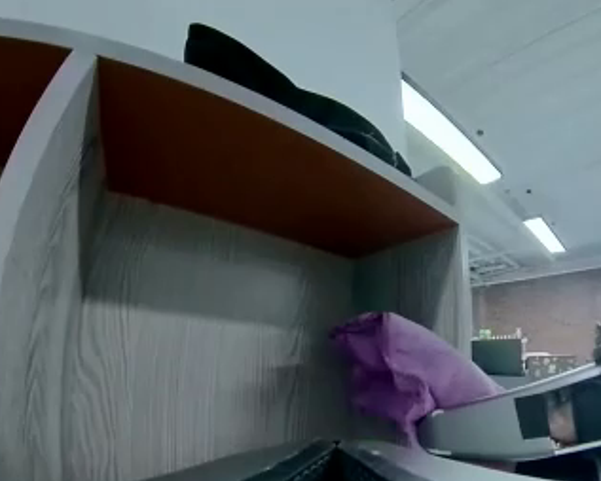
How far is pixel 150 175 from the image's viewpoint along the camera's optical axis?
0.192 metres

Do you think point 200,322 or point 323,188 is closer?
point 323,188

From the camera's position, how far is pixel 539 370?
149.1 centimetres

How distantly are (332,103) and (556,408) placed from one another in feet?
0.851

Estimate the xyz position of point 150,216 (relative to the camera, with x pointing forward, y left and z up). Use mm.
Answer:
(225, 121, 22)

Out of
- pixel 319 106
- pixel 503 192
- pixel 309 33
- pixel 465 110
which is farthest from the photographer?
pixel 503 192

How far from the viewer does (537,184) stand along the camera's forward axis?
244.8cm

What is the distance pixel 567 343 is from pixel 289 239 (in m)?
5.040

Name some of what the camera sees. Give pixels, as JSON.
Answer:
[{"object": "shelf", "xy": [16, 322]}]

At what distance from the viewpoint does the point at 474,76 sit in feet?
5.414

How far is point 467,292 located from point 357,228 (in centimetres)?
10.4

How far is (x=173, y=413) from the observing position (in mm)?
187

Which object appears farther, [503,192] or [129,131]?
[503,192]

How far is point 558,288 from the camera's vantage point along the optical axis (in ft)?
11.329

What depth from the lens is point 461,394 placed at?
0.132 metres

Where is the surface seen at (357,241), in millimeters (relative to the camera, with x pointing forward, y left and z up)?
(269, -54, 0)

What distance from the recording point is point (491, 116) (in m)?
1.906

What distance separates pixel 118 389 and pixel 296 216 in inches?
7.46
